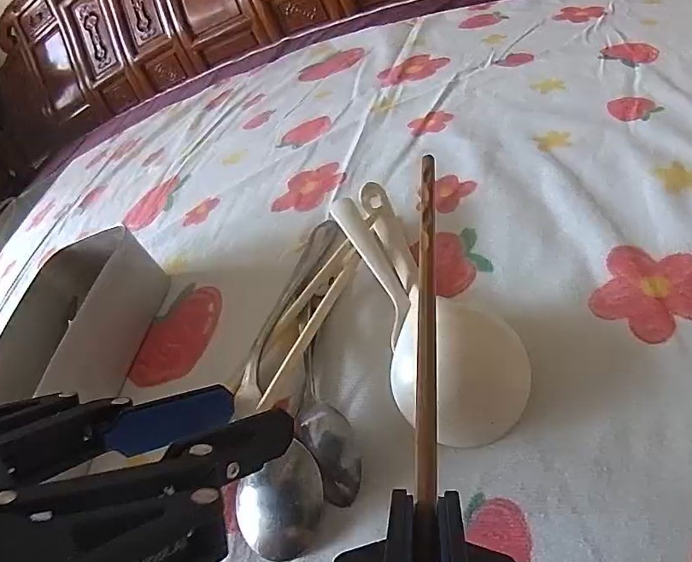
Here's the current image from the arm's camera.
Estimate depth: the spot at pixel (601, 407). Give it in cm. ~17.4 centimeters.
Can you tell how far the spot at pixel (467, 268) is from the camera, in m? ~0.254 meters.
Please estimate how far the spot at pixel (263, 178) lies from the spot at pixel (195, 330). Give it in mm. ~156 millimeters.
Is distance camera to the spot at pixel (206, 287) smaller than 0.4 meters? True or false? True.
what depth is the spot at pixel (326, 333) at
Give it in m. ~0.263 meters.
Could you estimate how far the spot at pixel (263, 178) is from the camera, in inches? ~16.6 inches.
